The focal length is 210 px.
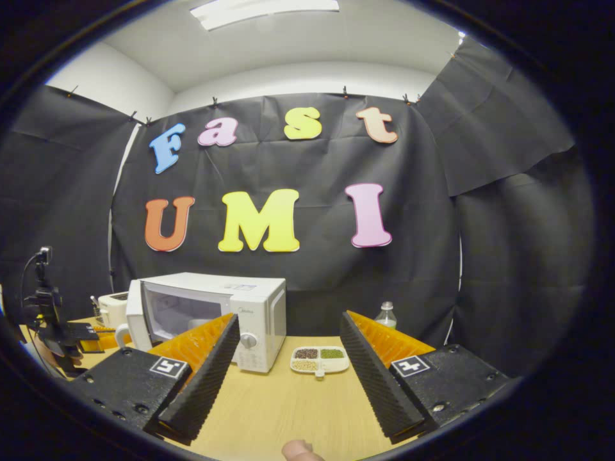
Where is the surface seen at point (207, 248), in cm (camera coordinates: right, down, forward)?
(-44.4, 8.9, 83.7)

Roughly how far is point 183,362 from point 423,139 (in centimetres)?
117.9

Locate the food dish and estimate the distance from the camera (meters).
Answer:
[321,360], 0.474 meters

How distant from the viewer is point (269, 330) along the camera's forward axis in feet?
1.416

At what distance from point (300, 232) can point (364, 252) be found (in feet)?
0.885

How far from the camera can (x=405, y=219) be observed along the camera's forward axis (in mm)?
786

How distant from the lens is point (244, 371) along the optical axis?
0.399m

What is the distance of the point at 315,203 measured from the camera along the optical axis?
2.751 feet

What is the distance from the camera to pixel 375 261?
766 mm

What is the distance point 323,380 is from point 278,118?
123.4 centimetres

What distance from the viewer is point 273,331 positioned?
464 millimetres

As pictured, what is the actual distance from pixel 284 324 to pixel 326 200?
567 mm

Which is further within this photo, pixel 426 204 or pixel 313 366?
pixel 426 204

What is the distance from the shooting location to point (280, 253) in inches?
31.90

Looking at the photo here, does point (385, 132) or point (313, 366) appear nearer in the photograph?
point (313, 366)

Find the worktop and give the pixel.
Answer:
(287, 409)

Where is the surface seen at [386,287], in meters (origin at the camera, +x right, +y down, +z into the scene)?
(0.320, 0.251, 0.746)

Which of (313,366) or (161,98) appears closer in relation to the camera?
(313,366)

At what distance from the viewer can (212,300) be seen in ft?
1.445
